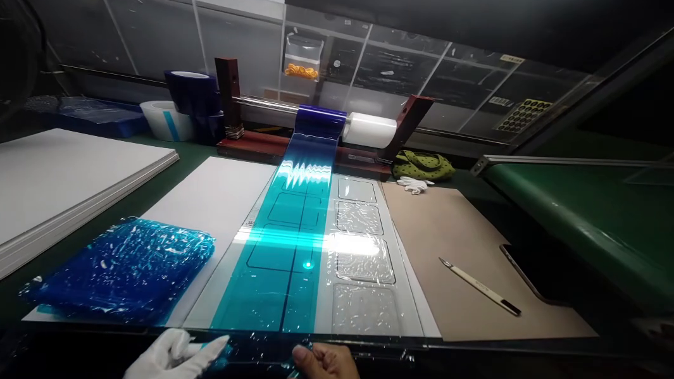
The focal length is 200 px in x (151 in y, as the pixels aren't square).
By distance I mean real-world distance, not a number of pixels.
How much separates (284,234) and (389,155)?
0.446 metres

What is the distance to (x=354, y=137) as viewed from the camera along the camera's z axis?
56.0 cm

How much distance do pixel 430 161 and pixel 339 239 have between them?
562 millimetres

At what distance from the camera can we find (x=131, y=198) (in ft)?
1.360

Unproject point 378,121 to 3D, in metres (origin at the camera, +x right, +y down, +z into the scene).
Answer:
(0.117, -0.258, 0.544)

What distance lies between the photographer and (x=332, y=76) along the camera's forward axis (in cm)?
55.2

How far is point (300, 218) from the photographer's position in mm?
471

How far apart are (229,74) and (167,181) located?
0.382 meters

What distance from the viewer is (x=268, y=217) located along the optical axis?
1.477 ft

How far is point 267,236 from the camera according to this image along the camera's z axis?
408 mm

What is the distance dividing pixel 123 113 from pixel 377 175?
82.3 cm

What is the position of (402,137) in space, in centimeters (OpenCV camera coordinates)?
(19.4, -20.6, 57.9)

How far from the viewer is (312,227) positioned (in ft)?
1.510

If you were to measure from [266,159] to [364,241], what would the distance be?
0.420 metres

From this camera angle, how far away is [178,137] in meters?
0.598

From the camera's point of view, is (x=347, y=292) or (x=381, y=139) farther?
(x=381, y=139)

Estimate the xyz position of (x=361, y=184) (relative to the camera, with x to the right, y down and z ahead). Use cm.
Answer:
(7.8, -2.1, 63.1)

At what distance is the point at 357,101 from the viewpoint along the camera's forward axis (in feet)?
2.163

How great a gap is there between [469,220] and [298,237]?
1.626ft
